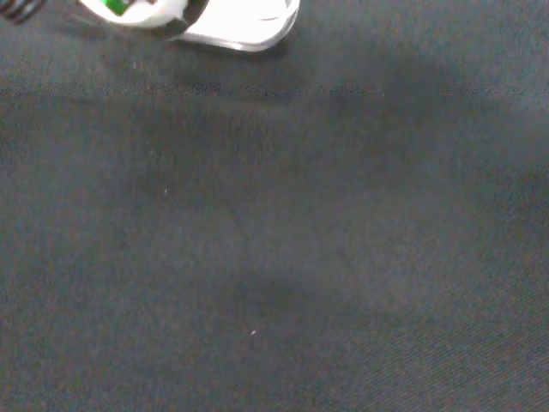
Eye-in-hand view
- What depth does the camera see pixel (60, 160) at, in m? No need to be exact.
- around 0.18 m
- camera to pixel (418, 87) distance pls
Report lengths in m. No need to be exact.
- around 0.19 m
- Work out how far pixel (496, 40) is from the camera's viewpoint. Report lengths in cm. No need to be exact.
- around 20 cm
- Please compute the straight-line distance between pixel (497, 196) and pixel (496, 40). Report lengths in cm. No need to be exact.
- around 7 cm
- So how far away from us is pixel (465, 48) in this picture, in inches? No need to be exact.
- around 8 in
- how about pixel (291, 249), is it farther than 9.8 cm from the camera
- yes
